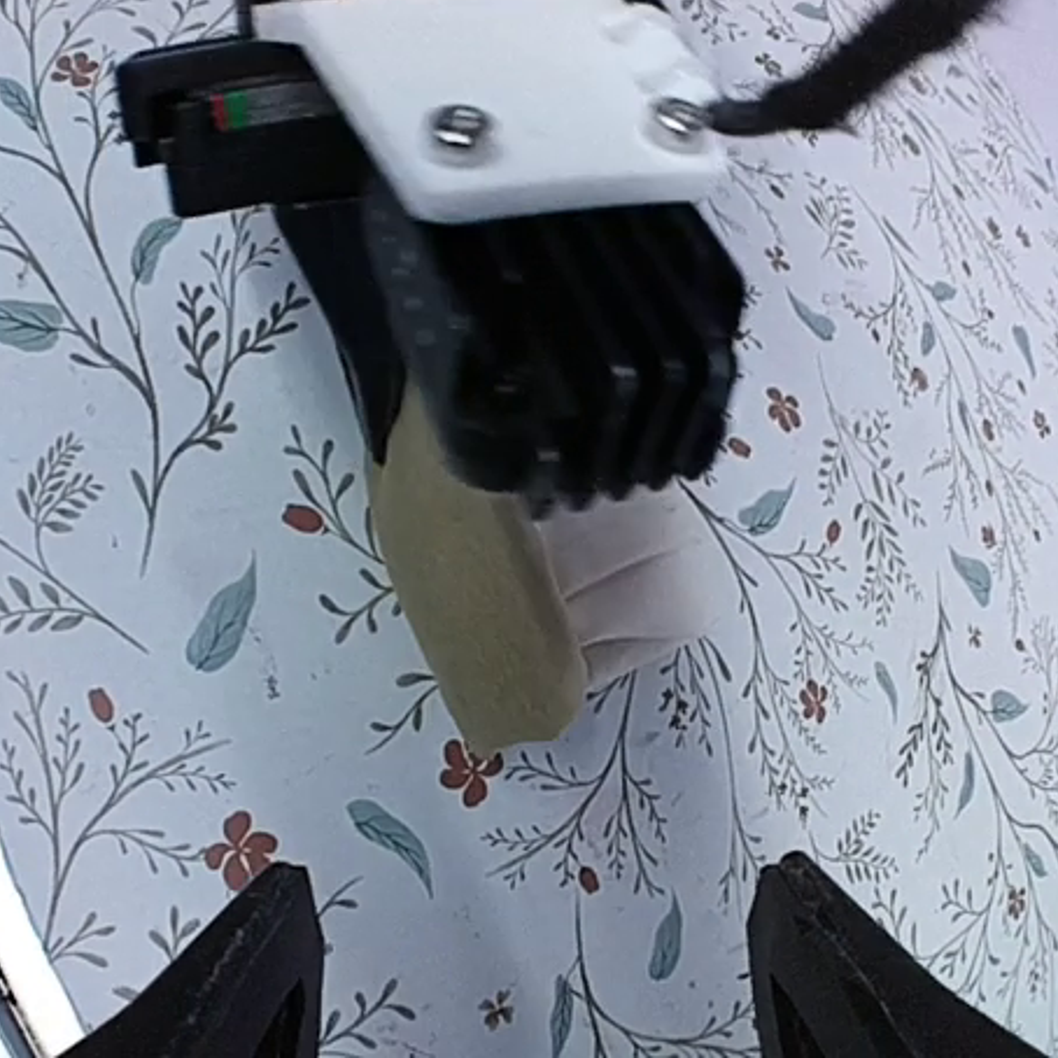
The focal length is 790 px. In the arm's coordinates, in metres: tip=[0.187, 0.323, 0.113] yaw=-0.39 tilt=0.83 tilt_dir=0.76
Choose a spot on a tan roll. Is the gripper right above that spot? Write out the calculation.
Tan roll: at (462, 546)
Spot straight below the gripper: (367, 819)
Error right in the picture ≈ 0.014 m
Error up in the picture ≈ 0.063 m
Picture right, in the arm's axes = (cos(yaw), sin(yaw)) = (cos(-0.39), sin(-0.39)) = (0.925, -0.380)
Picture up, in the arm's axes = (-sin(yaw), cos(yaw)) = (0.380, 0.925)
Move = error right * picture right + error up * picture up = 0.014 * (0.925, -0.380) + 0.063 * (0.380, 0.925) = (0.037, 0.053) m
Target = tip + move = (0.187, 0.323) + (0.037, 0.053) = (0.224, 0.376) m
Distance to move = sqrt(0.037^2 + 0.053^2) = 0.065 m
Lined up (within 0.02 m)? 0.065 >= 0.02, so no
